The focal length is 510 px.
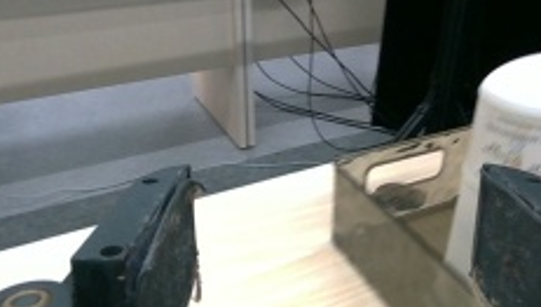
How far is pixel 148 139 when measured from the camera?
2.061 metres

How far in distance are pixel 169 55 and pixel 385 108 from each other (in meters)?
0.705

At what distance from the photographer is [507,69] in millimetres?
277

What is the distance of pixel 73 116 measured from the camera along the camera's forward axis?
2.243 metres

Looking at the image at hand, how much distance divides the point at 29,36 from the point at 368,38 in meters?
1.117

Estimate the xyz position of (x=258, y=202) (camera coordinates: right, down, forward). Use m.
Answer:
(-0.010, 0.046, 0.472)

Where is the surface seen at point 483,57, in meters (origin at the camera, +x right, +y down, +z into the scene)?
(0.568, -0.255, 1.331)

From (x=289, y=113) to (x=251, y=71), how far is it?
1.591ft

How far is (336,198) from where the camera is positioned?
1.309 ft

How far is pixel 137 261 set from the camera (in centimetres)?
7.5

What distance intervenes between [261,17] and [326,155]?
558 mm

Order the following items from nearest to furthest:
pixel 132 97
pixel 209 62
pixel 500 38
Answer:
pixel 500 38 → pixel 209 62 → pixel 132 97

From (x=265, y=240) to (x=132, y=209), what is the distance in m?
0.346

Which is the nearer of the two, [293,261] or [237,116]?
[293,261]

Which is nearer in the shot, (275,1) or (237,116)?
(275,1)

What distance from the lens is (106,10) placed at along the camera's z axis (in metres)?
1.523

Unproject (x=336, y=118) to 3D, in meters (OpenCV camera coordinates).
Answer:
(0.265, -0.139, 2.031)

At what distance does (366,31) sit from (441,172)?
148.3 centimetres

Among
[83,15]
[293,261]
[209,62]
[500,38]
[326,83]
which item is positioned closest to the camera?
[293,261]

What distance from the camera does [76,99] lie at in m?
2.389

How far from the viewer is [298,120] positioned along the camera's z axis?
215.6 centimetres

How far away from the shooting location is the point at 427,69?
1.460 m

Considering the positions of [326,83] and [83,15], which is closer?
[83,15]
